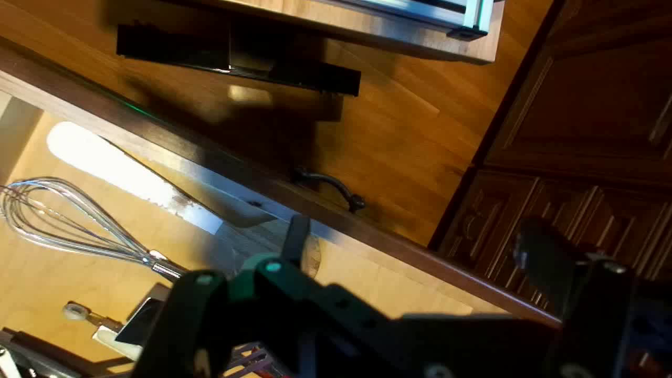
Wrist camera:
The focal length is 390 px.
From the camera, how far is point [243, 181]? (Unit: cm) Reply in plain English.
Point [243, 181] lies at roughly 30.6 cm from the camera.
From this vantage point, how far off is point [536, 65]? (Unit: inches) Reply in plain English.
The camera is separated from point [536, 65] by 49.4 in.
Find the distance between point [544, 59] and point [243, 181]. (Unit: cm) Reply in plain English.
Measured in 3D, the distance from point [544, 59] to point [243, 181] is 125.0 cm.
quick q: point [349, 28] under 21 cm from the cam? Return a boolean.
false
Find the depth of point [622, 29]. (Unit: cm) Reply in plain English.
The distance from the camera to point [622, 29] is 98.8 cm.
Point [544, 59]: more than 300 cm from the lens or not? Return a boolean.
false
